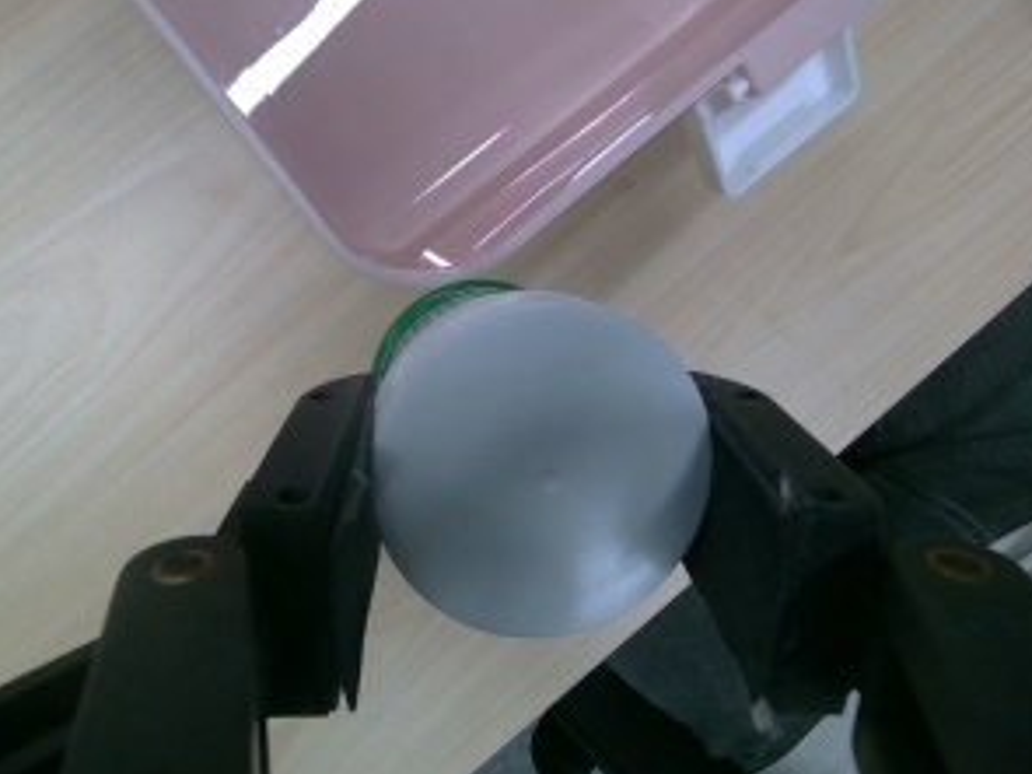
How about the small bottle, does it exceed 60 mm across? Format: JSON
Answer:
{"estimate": false}
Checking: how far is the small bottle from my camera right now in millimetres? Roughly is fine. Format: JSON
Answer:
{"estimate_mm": 87}
